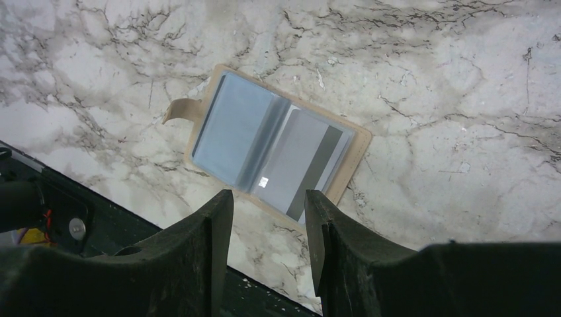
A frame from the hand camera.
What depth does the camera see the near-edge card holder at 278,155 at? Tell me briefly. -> It's about 25.2 cm away.
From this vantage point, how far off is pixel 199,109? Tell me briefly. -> Roughly 28.4 cm from the viewpoint.
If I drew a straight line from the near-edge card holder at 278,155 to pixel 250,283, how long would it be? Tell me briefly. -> My estimate is 13.2 cm.
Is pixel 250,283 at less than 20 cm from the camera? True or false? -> false
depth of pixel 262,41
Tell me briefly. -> Estimated at 25.8 cm.
